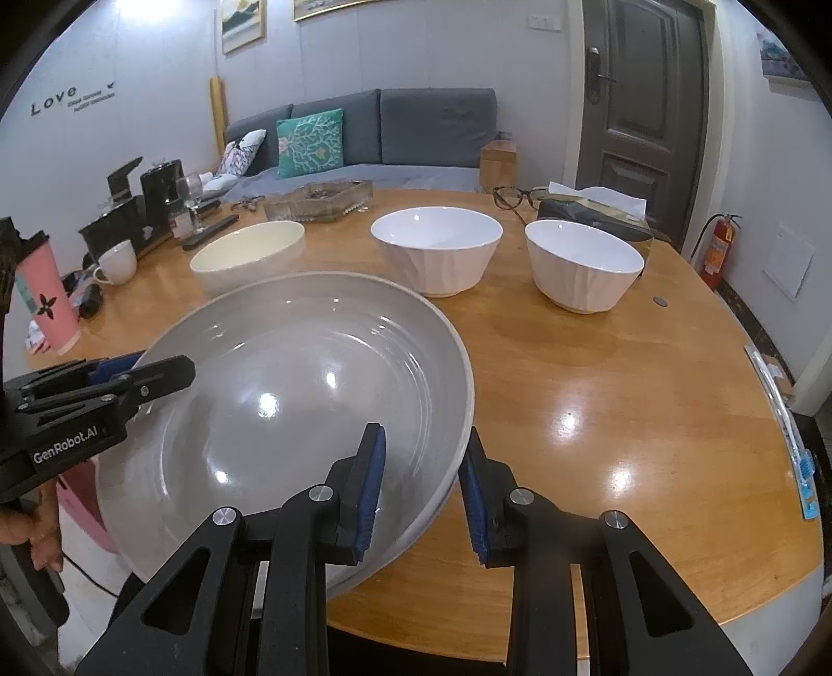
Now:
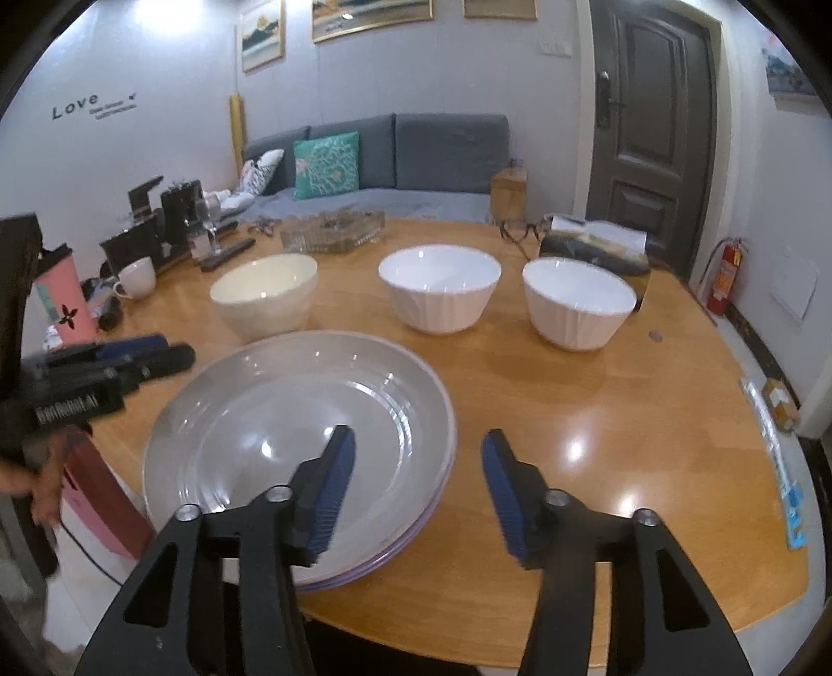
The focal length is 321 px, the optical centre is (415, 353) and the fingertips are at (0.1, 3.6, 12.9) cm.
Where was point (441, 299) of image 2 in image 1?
[441, 257]
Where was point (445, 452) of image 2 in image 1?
[466, 414]
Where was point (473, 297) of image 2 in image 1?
[475, 256]
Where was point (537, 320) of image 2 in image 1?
[543, 281]
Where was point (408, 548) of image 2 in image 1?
[427, 533]
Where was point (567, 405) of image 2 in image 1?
[579, 368]
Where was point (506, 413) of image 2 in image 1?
[518, 377]
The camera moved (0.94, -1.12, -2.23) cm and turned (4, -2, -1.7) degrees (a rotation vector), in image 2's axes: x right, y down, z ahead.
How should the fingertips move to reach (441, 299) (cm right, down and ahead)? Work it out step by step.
In image 1: (441, 257)
Lens distortion: too large to triangulate
Estimated depth ≈ 26.2 cm
Right of the camera = (x - centre x) × depth / focal length = (441 - 415) × 26.2 / 321 = 2.1 cm
Down from the camera = (y - centre y) × depth / focal length = (299 - 353) × 26.2 / 321 = -4.4 cm
From the fingertips = (right, down, depth) - fingertips = (2.1, -4.4, 26.2) - (0.1, 3.6, 12.9) = (2.0, -8.0, 13.3) cm
Between the fingers? no
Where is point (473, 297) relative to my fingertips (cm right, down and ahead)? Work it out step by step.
In image 1: (475, 256)
Lens distortion: too large to triangulate
Estimated depth ≈ 26.8 cm
Right of the camera ≈ 5.0 cm
Down from the camera ≈ -4.8 cm
From the fingertips = (right, down, depth) - fingertips = (5.0, -4.8, 26.8) - (0.1, 3.6, 12.9) = (4.9, -8.4, 13.9) cm
Between the fingers? no
